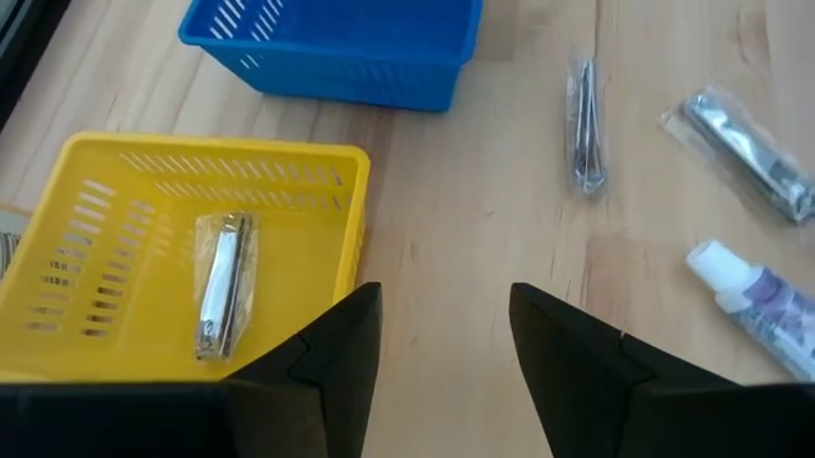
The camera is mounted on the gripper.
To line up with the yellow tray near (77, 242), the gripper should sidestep left.
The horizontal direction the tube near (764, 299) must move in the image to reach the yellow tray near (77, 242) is left.
